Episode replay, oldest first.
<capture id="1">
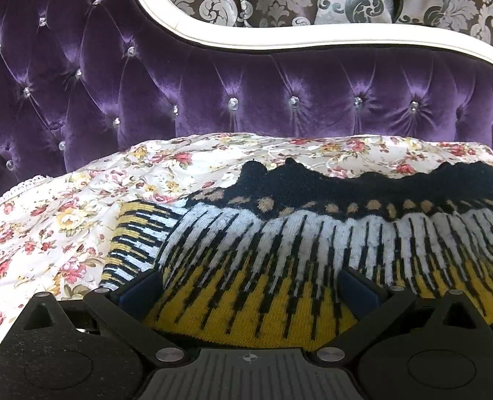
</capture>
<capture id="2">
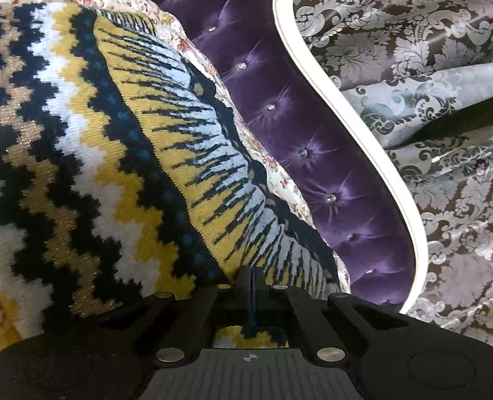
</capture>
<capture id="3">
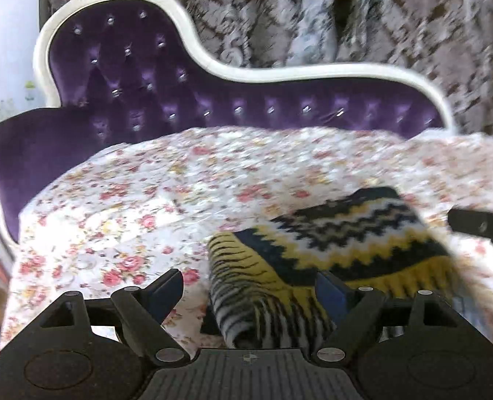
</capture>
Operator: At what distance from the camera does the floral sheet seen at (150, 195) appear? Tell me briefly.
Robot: Its depth is about 0.382 meters.
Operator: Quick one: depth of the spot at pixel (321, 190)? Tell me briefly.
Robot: Somewhere near 0.388 meters.
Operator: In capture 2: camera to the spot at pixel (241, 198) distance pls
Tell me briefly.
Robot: It's about 0.191 meters away.
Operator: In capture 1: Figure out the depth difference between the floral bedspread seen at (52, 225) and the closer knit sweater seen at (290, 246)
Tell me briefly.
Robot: Close to 0.060 meters.
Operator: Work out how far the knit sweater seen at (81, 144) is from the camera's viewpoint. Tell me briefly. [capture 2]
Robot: Estimated at 0.095 meters.
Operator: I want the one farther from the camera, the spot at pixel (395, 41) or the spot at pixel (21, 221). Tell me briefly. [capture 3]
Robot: I think the spot at pixel (395, 41).
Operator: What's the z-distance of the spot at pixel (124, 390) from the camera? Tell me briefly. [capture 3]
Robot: About 0.043 meters from the camera.
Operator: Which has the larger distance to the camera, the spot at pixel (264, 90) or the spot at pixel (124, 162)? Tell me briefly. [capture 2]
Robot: Looks like the spot at pixel (264, 90).
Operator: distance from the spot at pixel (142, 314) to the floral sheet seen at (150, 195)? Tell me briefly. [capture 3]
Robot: 0.326 meters
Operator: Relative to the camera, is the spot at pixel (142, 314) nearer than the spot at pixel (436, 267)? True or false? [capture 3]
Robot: true
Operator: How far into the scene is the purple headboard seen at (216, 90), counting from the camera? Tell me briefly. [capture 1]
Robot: It's roughly 0.390 meters from the lens.
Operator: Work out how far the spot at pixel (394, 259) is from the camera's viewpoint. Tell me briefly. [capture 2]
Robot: Somewhere near 0.502 meters.
